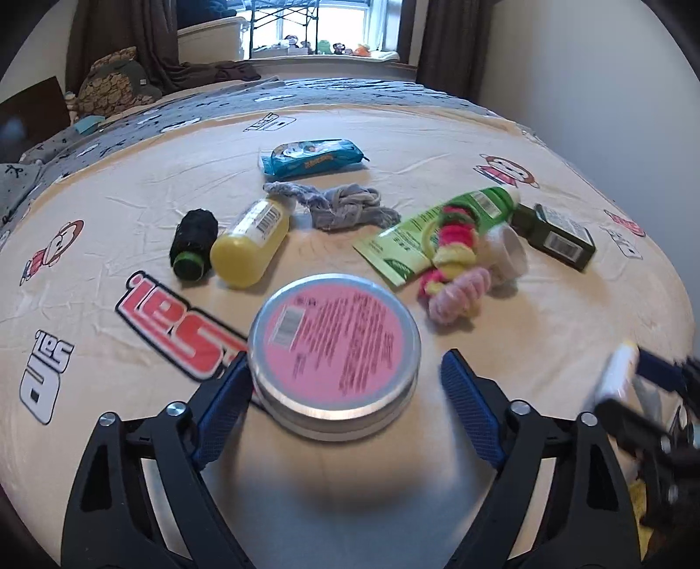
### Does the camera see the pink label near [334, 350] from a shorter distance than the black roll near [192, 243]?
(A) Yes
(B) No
A

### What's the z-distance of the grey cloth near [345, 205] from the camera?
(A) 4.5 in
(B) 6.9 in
B

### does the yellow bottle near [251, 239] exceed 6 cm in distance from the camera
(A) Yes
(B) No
A

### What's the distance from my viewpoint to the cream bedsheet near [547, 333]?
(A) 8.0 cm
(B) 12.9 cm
B

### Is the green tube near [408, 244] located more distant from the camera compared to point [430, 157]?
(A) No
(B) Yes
A

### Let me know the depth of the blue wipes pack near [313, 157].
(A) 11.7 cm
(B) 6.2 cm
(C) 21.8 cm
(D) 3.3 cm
C

